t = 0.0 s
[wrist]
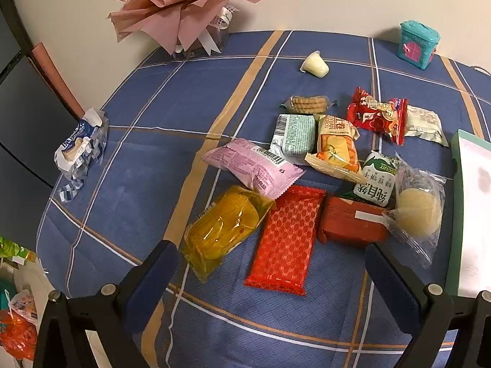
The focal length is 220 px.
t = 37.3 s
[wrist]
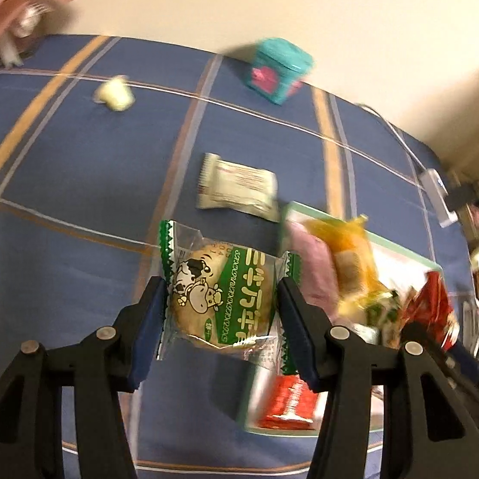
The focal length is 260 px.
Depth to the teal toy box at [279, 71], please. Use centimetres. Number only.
33.9
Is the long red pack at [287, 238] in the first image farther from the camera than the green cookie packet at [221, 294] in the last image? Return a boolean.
True
